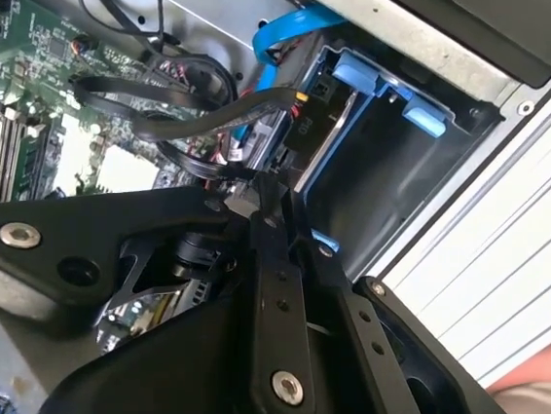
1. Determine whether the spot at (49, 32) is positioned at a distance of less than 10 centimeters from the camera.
Nope
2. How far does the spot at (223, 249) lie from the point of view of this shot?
Roughly 11.0 centimeters
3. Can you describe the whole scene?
A black gripper with metal screws fills the lower part of the view, reaching into an open metal computer case. Inside are a green circuit board on the left, black and blue cables near the top middle, and a dark bay with blue plastic parts on the right. A white ridged surface lies outside the case at the right edge.
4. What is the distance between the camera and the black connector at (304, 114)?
Roughly 15.6 centimeters
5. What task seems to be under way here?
The gripper seems to be working on the cables or drive bay inside an open computer.
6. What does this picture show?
A black mechanical gripper reaches into an open computer case with a green circuit board, cables and a drive bay with blue plastic parts.
